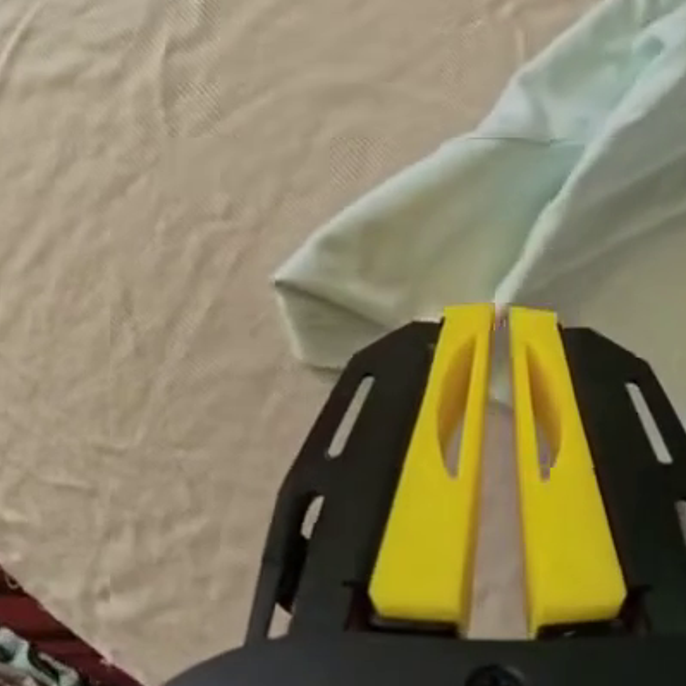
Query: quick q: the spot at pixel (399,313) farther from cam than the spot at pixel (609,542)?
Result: yep
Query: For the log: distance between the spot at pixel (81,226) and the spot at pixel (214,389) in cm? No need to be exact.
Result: about 9 cm
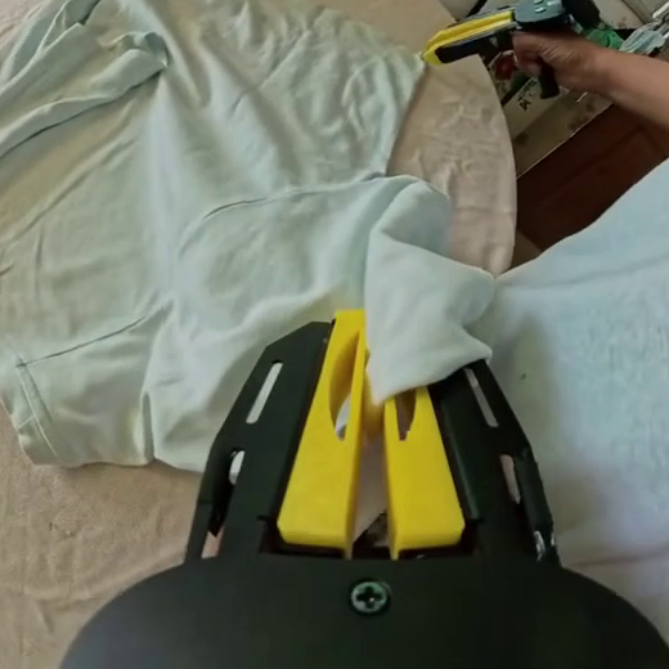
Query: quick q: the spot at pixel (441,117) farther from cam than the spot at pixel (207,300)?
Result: yep
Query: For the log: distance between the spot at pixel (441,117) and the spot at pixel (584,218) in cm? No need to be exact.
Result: about 119 cm
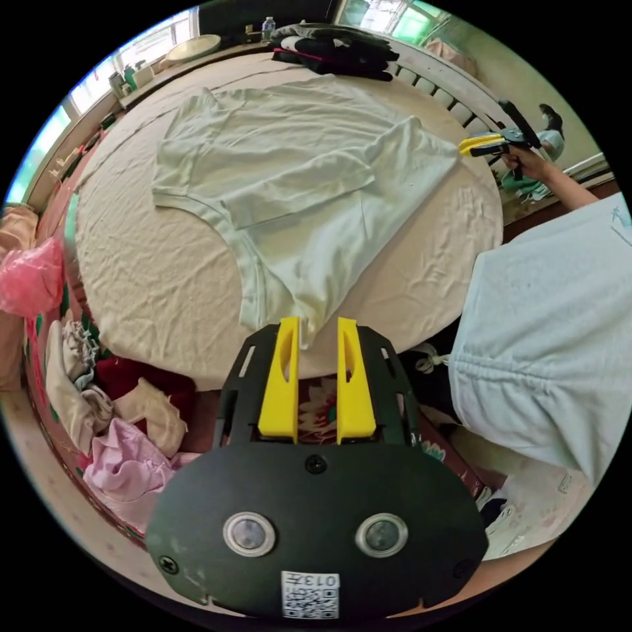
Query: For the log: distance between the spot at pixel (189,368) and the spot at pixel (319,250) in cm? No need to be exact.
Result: about 21 cm
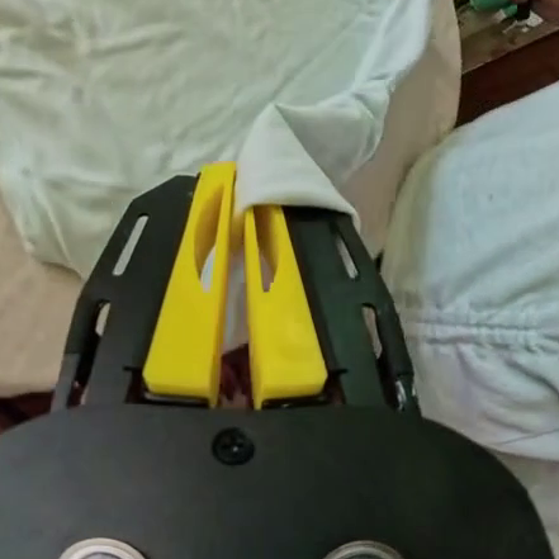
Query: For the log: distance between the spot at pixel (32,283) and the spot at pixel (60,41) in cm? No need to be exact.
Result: about 18 cm
